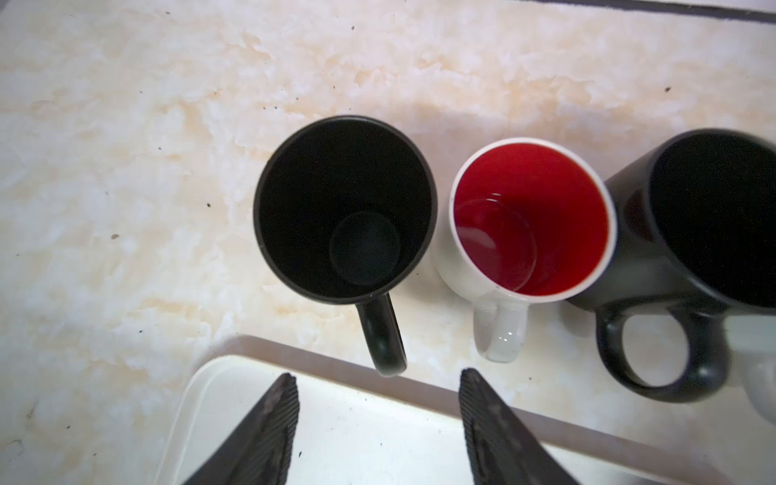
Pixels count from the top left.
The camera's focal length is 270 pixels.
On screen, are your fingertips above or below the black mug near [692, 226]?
Below.
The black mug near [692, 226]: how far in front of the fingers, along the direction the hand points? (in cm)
8.7 cm.
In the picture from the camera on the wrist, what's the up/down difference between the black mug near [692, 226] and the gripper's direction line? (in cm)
Up: 1.4 cm.
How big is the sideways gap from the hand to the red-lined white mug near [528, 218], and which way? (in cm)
Right: 11.9 cm.
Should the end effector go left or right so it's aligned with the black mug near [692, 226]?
Right.
